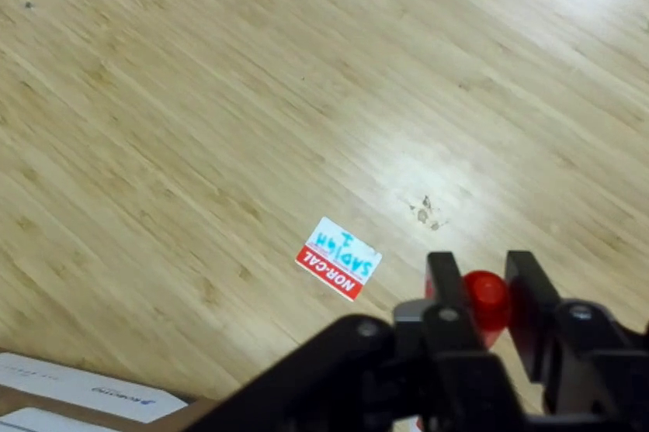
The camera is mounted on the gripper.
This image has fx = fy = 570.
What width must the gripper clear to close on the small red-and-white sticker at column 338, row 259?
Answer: I'd put it at 5.0 centimeters.
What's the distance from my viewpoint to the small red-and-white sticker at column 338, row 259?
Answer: Approximately 38.8 centimeters.
